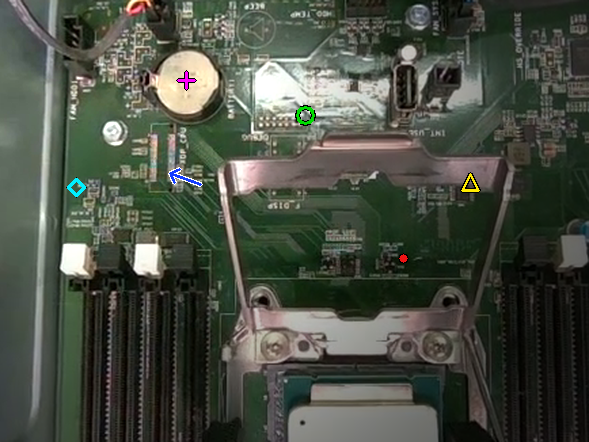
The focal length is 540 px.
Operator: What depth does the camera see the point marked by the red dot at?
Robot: Approx. 15.9 centimetres.
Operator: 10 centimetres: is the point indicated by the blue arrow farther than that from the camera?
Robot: Yes.
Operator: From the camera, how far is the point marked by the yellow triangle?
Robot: Approx. 15.8 centimetres.
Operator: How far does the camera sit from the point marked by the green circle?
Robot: Approx. 16.6 centimetres.
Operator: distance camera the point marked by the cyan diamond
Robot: Approx. 16.9 centimetres.
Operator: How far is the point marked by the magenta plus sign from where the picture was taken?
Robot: Approx. 16.4 centimetres.
